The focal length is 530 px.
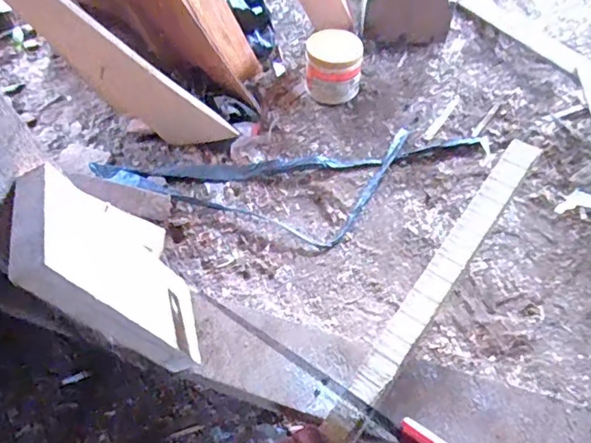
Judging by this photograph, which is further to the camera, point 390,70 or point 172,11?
point 390,70

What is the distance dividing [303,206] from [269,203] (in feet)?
0.174

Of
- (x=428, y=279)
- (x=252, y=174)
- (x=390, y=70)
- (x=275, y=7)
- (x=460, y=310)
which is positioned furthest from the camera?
(x=275, y=7)

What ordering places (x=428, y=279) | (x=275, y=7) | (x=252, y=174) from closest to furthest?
(x=428, y=279) < (x=252, y=174) < (x=275, y=7)

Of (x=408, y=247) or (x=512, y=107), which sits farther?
(x=512, y=107)

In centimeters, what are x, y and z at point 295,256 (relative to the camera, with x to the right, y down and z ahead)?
(0.1, 5.1, 77.0)

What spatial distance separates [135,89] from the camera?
79.0cm

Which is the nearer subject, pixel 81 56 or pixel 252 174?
pixel 81 56

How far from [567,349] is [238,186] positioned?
524mm

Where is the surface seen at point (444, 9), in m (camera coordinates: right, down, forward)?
(0.280, -0.398, 0.987)

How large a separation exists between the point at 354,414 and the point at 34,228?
0.319 meters

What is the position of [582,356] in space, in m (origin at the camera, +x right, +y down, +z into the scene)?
(0.360, 0.169, 0.656)

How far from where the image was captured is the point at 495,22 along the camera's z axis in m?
1.063

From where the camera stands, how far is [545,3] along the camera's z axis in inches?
43.24

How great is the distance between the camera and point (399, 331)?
0.518 m

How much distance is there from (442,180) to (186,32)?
468mm

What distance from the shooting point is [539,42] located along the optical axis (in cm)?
99.2

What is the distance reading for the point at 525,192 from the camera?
0.836 metres

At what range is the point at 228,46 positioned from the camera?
3.000 feet

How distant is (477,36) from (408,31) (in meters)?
0.148

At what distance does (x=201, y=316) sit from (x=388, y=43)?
0.698 m

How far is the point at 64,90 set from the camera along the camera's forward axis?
1.039 meters

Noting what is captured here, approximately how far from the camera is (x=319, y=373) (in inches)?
21.36
